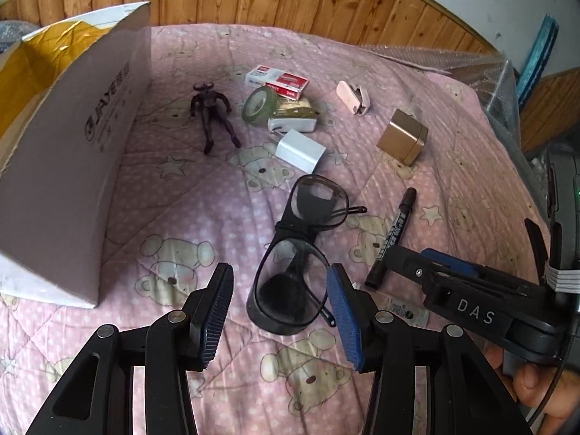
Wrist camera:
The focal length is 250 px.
For the white charger, the width is 4.2 centimeters.
Checking the green tape roll against the black marker, the one with less depth is the black marker.
The real-world distance between the white charger seen at [295, 148] and the dark figurine seen at [205, 99] is approximately 12.4 centimeters.
